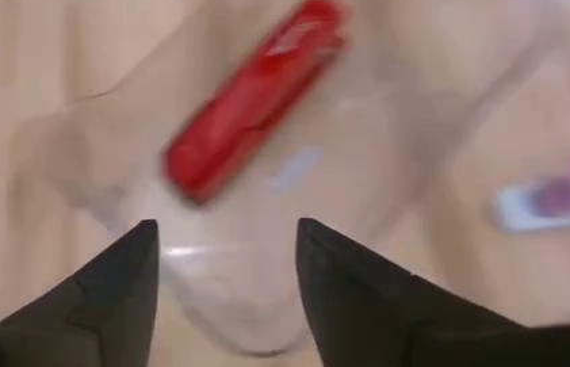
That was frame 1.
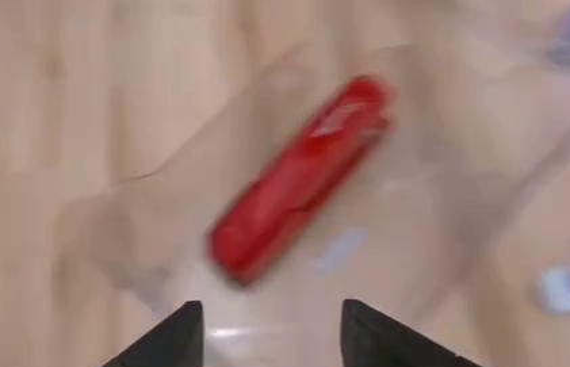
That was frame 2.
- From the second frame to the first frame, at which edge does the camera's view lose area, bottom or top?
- Top.
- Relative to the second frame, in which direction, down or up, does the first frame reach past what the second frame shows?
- Down.
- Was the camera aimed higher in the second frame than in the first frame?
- Yes.
